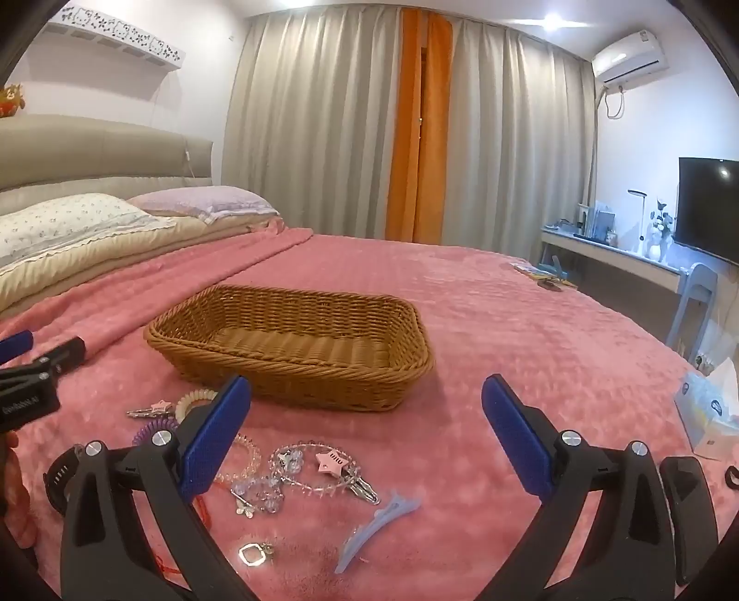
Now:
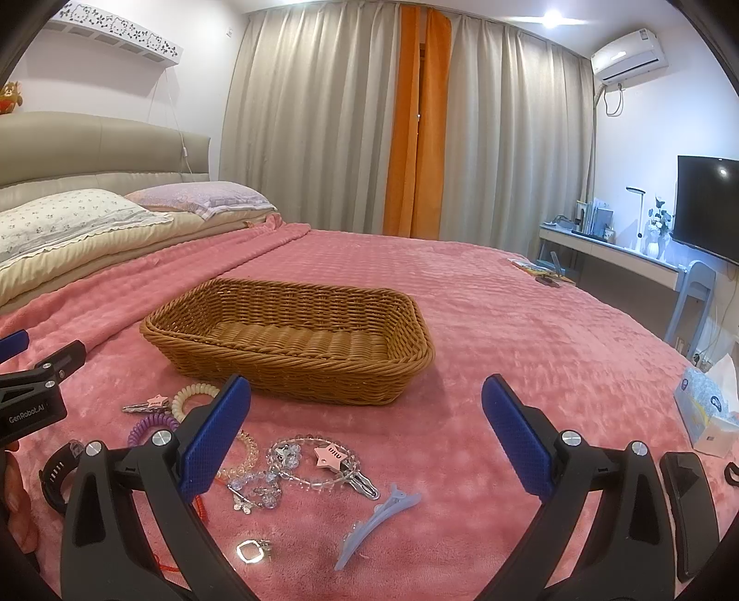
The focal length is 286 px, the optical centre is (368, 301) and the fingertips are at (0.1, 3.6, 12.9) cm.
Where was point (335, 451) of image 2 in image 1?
[336, 457]
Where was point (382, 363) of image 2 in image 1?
[383, 371]
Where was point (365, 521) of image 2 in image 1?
[365, 525]
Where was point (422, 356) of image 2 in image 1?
[423, 364]
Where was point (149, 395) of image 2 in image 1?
[153, 400]
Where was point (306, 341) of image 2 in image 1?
[308, 348]
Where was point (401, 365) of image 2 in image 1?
[402, 373]
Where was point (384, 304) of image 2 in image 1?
[385, 311]
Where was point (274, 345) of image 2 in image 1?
[277, 352]
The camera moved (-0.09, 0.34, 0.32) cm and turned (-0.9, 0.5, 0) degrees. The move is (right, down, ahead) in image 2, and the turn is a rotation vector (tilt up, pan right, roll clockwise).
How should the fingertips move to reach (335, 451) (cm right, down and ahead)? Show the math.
Match in image 1: (336, 457)
Lens distortion: too large to triangulate
Estimated depth ~ 18.3 cm
Right of the camera ~ -2.4 cm
Down from the camera ~ 10.7 cm
From the fingertips = (right, down, depth) - fingertips = (-2.4, 10.7, 18.3) - (0.1, 3.6, 12.9) = (-2.5, 7.1, 5.4) cm
Would closing now pinch that exact spot? no
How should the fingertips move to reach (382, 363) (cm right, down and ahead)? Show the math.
Match in image 1: (383, 371)
Lens distortion: small
Without the rotation = (383, 371) rotated by (0.9, -0.5, 0) degrees = (380, 366)
Disparity in y = 366 - 363 = 3 px, too small to triangulate
Estimated depth ~ 21.1 cm
Right of the camera = (x - centre x) * depth / focal length = (382 - 368) * 21.1 / 286 = 1.0 cm
Down from the camera = (y - centre y) * depth / focal length = (363 - 301) * 21.1 / 286 = 4.6 cm
From the fingertips = (right, down, depth) - fingertips = (1.0, 4.6, 21.1) - (0.1, 3.6, 12.9) = (0.9, 1.0, 8.2) cm
Would closing now pinch that exact spot? no
